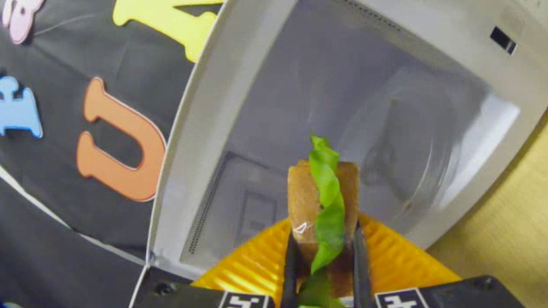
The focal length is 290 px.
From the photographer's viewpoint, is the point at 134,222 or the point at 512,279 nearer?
the point at 512,279

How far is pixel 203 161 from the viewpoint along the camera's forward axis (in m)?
0.170

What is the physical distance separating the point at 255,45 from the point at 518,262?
27.1cm

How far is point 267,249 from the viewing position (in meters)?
0.114

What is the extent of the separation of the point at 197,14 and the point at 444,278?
596 mm

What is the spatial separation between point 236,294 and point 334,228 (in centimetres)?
5.6

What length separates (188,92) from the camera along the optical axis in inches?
5.58

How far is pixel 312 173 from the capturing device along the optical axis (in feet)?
0.414

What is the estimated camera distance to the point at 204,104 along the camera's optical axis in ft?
0.477

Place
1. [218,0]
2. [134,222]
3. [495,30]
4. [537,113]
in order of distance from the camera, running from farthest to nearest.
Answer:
[134,222] → [218,0] → [537,113] → [495,30]

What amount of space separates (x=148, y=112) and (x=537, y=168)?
69.6cm

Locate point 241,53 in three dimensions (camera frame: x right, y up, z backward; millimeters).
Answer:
(-17, 55, -128)

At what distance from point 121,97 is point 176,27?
0.793 ft

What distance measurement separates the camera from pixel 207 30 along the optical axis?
0.506 metres

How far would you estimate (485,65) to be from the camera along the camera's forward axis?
0.126 meters

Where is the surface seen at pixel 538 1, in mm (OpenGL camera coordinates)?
(137, 84, -73)

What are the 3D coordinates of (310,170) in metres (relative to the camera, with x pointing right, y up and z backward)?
(0.017, -0.009, -0.128)

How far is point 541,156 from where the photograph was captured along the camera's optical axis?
0.488 feet

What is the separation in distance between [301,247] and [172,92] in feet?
1.814

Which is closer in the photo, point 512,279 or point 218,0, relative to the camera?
point 512,279

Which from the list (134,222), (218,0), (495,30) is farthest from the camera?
(134,222)

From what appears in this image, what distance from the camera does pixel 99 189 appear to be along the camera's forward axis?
75.9 centimetres
